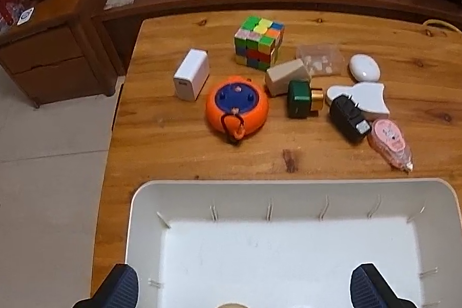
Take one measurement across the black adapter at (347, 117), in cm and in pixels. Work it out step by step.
True size ≈ 6.0 cm
Opposite edges: (332, 100), (365, 138)
Apparent size = sqrt((365 - 332)^2 + (138 - 100)^2) = 50 px
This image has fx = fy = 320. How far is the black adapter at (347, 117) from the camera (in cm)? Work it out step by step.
Distance from the camera = focal length * true size / apparent size = 320 * 6.0 / 50 = 38.4 cm
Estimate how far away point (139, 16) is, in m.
1.04
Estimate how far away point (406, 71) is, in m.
0.44
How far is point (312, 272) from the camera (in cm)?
31.8
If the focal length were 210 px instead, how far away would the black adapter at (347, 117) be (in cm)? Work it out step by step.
Distance from the camera = focal length * true size / apparent size = 210 * 6.0 / 50 = 25.2 cm
